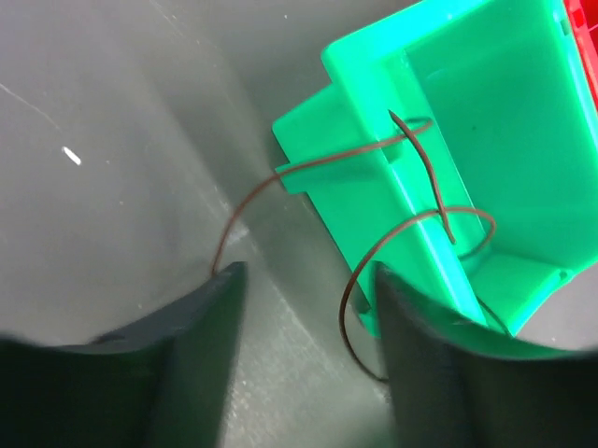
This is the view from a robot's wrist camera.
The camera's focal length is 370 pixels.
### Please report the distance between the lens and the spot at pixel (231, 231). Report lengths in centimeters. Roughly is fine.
about 17 cm

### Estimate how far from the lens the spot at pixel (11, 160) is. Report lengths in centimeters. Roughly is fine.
about 13 cm

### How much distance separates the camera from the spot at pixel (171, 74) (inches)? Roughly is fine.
about 6 in

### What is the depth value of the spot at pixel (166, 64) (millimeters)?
about 158 mm

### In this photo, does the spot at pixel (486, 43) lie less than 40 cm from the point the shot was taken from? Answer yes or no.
yes

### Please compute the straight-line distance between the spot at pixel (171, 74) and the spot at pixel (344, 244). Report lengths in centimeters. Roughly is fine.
about 11 cm

